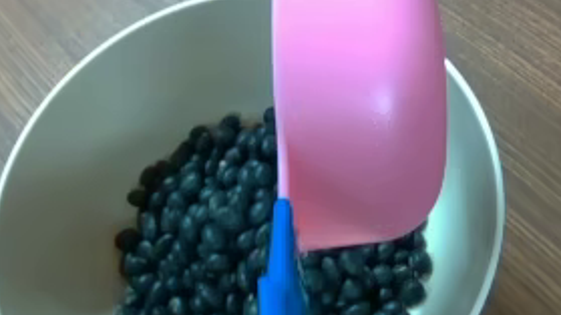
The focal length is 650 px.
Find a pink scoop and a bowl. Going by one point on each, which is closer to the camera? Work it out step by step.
Pink scoop: pixel (360, 87), depth ≈ 12.5 cm
Bowl: pixel (177, 71), depth ≈ 26.0 cm
Depths: 12.5 < 26.0
Closer to the camera: pink scoop
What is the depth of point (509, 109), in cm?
31.5
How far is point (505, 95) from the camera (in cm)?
31.9
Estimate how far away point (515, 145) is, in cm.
30.7
